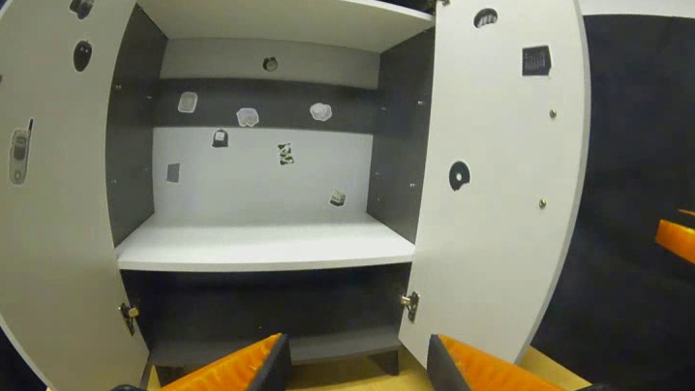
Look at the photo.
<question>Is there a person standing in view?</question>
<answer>No, nobody is visible.</answer>
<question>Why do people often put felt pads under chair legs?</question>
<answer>They keep the legs from scratching the floor and make moving the chair quieter.</answer>
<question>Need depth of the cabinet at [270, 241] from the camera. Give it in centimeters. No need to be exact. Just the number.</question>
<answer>48</answer>
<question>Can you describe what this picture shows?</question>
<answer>An open white and dark grey cabinet with small picture cutouts stuck on its doors and back panel, seen from above a gripper with orange fingertips.</answer>
